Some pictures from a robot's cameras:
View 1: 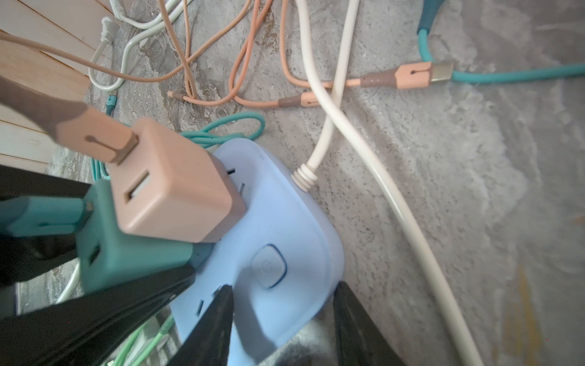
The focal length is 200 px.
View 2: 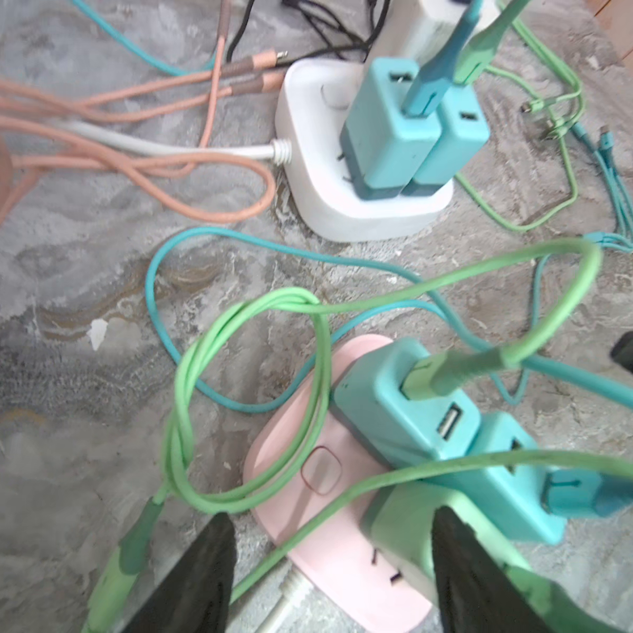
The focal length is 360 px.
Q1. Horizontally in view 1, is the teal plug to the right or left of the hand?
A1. left

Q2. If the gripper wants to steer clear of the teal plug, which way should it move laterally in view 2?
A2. left

